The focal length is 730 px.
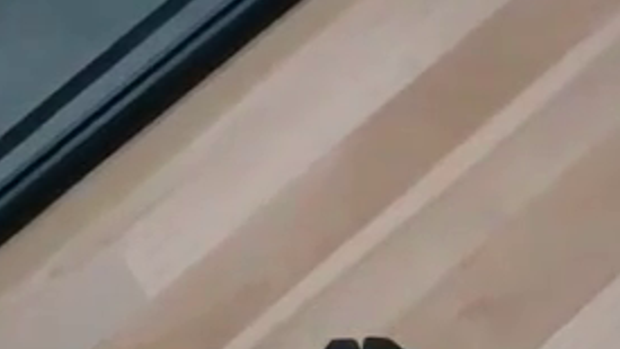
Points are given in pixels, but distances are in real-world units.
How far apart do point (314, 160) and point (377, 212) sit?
0.160 ft

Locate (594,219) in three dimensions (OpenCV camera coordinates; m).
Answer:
(0.119, 0.019, 0.309)

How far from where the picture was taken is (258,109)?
0.406 m

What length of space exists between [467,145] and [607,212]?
7.2cm

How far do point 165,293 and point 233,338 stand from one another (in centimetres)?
4.7

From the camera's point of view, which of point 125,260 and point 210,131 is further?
point 210,131

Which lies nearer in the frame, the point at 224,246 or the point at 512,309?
the point at 512,309

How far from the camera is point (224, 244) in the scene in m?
0.357

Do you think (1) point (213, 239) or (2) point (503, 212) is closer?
(2) point (503, 212)

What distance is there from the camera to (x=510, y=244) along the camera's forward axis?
1.027 feet

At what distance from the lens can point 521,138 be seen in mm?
345

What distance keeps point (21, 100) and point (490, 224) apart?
1.997 metres

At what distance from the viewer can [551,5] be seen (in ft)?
1.280

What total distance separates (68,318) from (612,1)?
1.035 ft

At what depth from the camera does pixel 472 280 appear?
308 mm

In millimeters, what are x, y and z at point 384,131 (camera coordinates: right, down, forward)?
(37, -21, 371)

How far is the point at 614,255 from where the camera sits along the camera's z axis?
0.297m

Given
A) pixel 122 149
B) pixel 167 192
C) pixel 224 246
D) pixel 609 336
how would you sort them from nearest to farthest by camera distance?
pixel 609 336
pixel 224 246
pixel 167 192
pixel 122 149

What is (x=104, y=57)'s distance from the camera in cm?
208.8

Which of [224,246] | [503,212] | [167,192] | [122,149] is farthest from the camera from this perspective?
[122,149]

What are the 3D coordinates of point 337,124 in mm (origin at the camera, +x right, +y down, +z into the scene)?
(13, -25, 383)

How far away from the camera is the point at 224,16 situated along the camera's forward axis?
0.439m

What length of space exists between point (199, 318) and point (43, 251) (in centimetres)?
11.1
